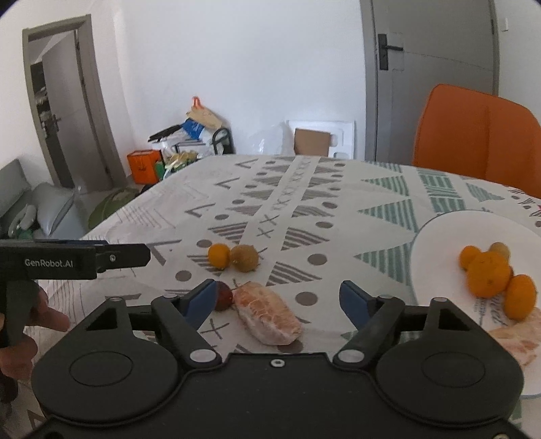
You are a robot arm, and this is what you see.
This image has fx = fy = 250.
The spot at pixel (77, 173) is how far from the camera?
2.24m
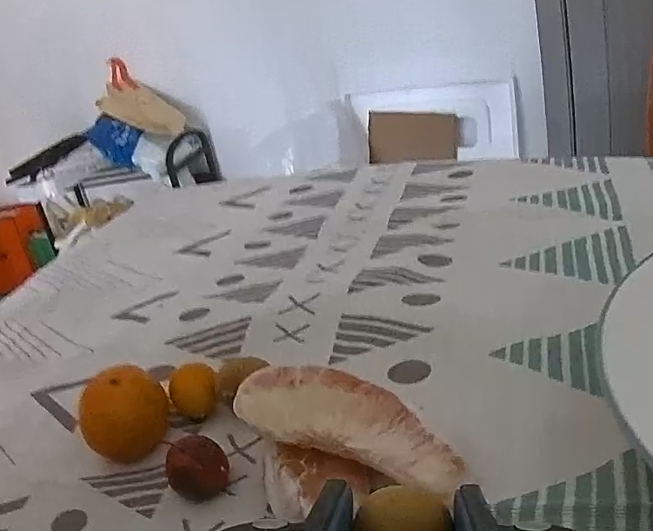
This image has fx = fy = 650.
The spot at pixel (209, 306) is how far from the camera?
0.36m
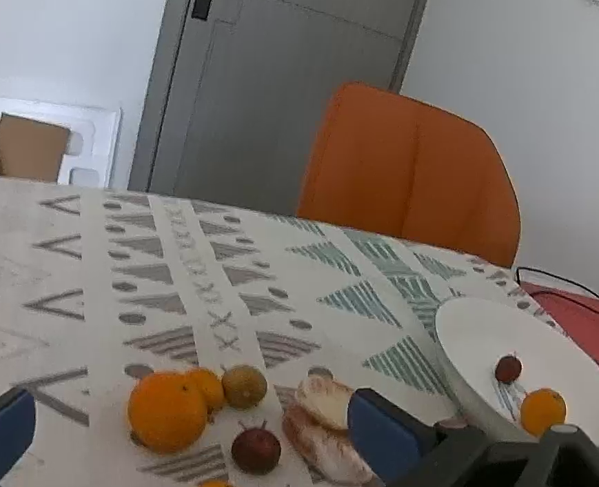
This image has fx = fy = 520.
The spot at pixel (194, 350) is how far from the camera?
0.31m
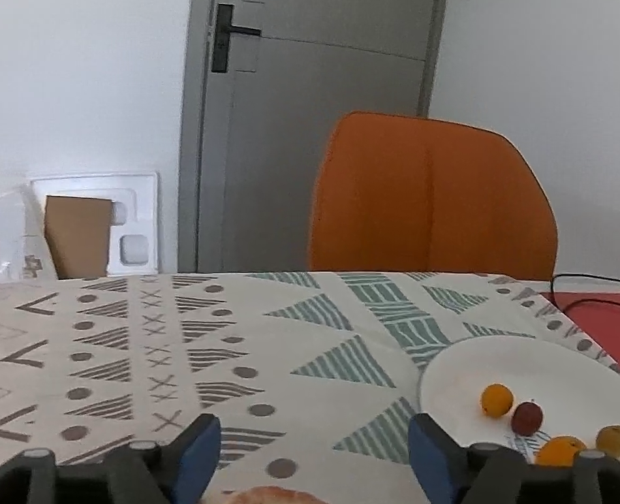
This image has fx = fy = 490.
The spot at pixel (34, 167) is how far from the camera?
1.45m
